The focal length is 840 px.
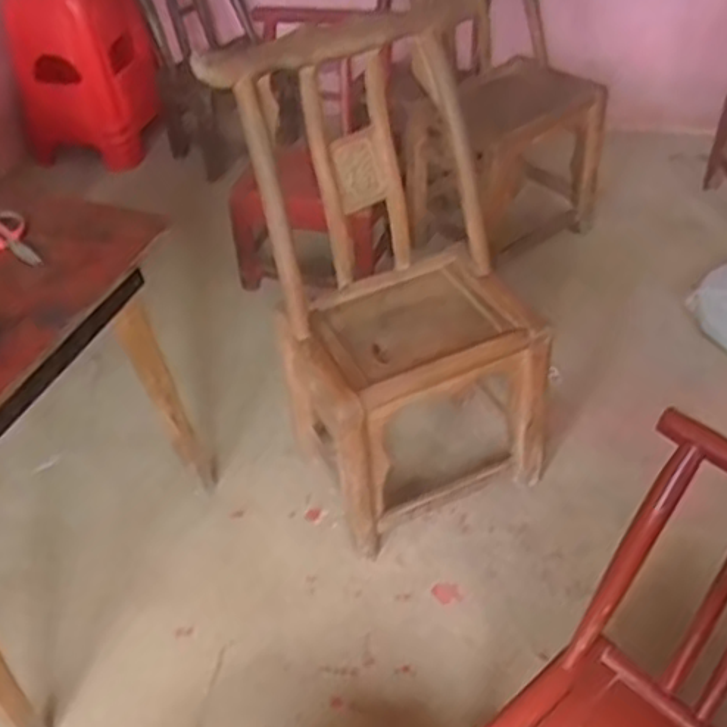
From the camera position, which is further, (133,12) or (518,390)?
(133,12)

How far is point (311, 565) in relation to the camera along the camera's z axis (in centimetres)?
164.9

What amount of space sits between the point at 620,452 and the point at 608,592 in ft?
2.616

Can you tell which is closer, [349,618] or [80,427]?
[349,618]

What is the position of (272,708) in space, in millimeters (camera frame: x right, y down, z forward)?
(-155, 590, 1443)

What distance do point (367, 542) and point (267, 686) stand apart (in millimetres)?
312

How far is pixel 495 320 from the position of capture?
1.490 meters

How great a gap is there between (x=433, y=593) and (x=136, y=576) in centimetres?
58.1

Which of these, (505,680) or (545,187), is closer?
(505,680)

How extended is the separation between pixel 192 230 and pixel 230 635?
4.519 feet

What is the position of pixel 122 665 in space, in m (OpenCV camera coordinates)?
(-0.440, 0.553, 1.546)

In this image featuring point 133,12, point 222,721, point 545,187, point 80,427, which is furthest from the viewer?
point 133,12

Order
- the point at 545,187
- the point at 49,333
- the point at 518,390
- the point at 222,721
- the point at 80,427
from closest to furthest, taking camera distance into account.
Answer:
the point at 49,333
the point at 222,721
the point at 518,390
the point at 80,427
the point at 545,187

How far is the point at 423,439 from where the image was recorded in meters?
1.846

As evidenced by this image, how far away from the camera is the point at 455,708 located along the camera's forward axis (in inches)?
58.05

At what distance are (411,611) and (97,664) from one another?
0.581m

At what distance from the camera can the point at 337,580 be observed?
1.620m

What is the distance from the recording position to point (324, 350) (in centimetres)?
146.2

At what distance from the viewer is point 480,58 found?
1996 millimetres

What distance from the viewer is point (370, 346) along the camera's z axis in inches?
57.36

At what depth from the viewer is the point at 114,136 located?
2.687 m

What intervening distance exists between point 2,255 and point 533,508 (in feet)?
3.470

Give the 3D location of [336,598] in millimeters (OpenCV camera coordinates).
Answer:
(-51, 445, 1598)
